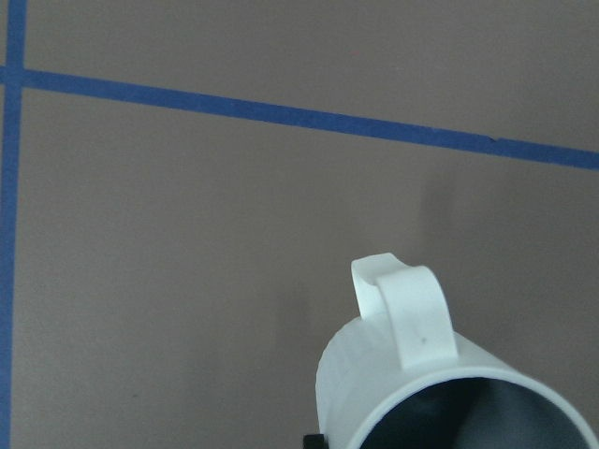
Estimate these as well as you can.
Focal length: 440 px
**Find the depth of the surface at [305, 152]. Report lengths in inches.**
about 9.5 in

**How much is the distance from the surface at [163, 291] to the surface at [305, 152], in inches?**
about 4.6 in

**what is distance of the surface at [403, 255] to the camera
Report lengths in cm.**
about 25.2 cm

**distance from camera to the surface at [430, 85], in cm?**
about 23.6 cm

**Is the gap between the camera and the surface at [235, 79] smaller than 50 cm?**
yes

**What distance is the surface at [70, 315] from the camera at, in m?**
about 0.261 m

